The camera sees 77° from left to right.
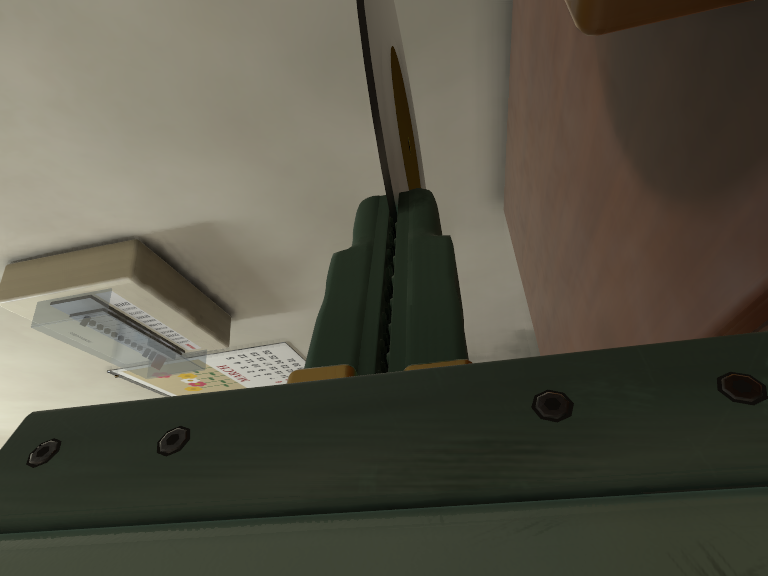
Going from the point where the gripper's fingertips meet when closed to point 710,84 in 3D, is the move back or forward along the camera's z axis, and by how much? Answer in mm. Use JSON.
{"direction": "forward", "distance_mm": 25}

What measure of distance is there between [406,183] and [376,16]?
0.054 m

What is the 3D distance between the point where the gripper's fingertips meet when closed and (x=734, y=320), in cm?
14.6

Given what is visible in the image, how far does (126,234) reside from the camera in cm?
75.5

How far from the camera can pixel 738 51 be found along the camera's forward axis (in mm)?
158

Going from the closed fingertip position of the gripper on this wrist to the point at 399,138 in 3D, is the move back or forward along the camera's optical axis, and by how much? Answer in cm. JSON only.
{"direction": "forward", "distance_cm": 2.1}

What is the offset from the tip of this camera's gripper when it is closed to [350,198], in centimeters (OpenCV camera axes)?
(-5.6, -11.4, 57.5)

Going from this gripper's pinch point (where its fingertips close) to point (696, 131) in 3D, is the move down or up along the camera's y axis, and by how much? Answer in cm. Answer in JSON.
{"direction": "up", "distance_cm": 4.1}

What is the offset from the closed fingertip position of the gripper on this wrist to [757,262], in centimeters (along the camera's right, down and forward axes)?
(12.4, 1.2, 1.6)

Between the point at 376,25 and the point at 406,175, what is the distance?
1.98 inches

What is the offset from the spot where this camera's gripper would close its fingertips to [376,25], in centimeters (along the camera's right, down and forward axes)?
(-0.8, -6.0, -0.2)

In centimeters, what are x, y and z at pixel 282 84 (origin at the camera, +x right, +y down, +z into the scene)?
(-11.3, -22.7, 53.9)

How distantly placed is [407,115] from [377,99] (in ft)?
0.340

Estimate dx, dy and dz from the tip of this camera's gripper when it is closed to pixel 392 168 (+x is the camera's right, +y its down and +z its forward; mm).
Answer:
(-3, -13, -12)

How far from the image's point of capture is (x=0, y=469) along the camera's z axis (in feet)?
0.227

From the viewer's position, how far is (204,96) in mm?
543

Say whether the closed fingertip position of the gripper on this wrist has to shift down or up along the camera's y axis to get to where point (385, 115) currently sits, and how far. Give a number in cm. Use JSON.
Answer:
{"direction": "up", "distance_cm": 2.9}

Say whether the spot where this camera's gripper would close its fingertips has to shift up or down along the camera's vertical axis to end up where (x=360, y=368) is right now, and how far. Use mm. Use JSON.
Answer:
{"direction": "down", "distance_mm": 36}

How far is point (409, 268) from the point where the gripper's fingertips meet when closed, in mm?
44

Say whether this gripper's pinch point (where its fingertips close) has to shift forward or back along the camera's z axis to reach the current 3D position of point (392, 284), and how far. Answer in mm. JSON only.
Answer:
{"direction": "back", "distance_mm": 40}
